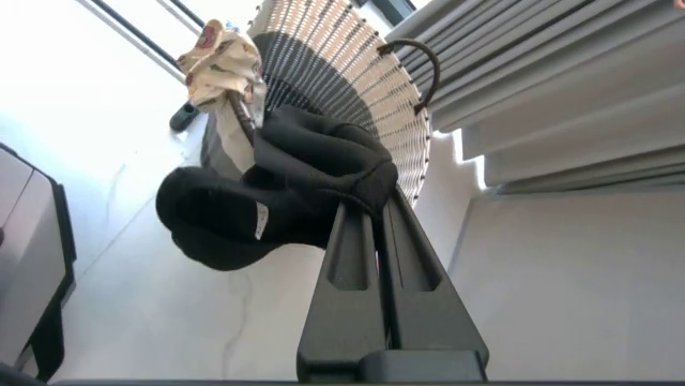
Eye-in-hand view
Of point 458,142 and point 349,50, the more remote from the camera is point 458,142.
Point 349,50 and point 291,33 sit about 12.7 centimetres from each other.
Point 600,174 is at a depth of 110.1 centimetres.
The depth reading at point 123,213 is 78.4 centimetres.
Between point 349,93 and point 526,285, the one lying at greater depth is point 526,285.
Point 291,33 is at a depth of 72.0 centimetres.
